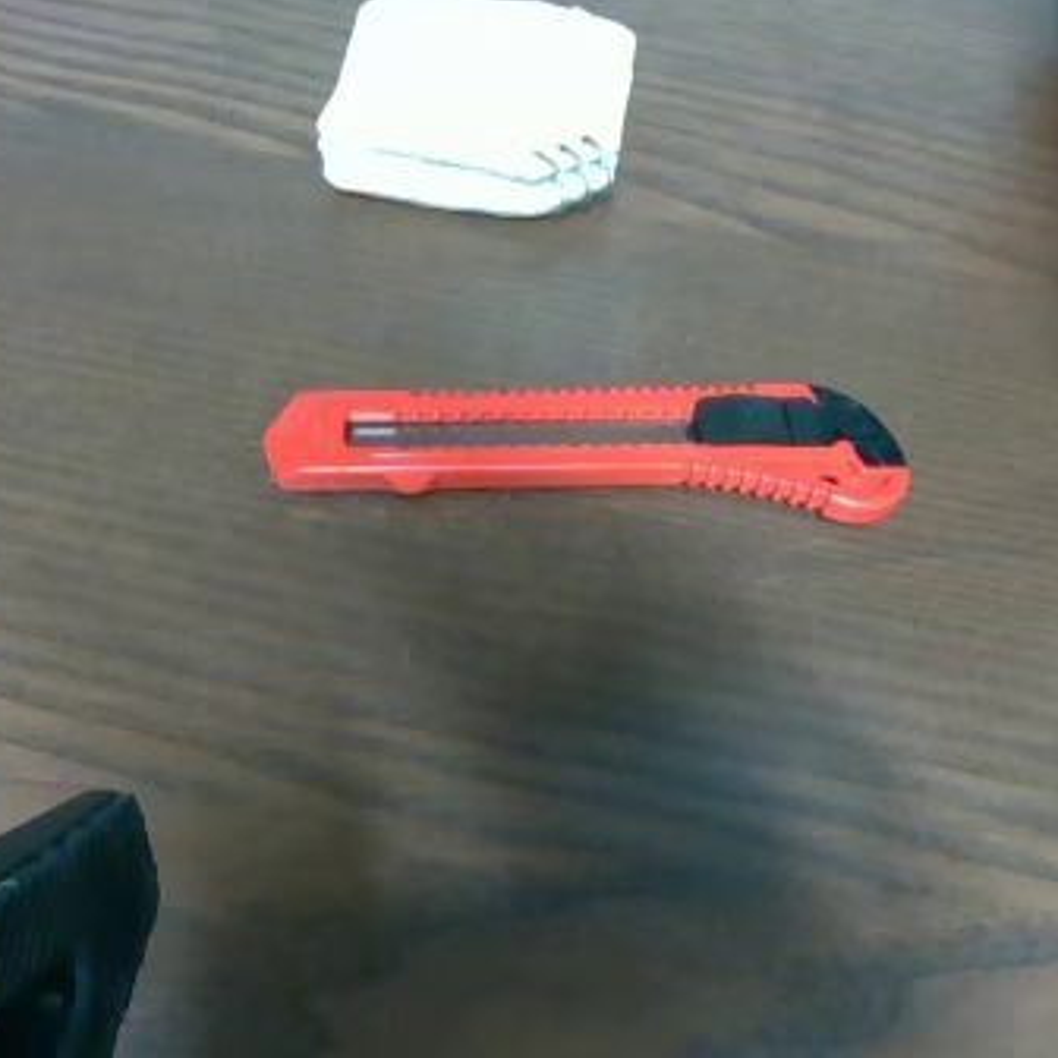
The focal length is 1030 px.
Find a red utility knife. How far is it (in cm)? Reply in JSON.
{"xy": [788, 445], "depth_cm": 24.0}
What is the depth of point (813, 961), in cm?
18.8
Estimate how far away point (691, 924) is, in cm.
18.8
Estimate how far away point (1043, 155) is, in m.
0.340
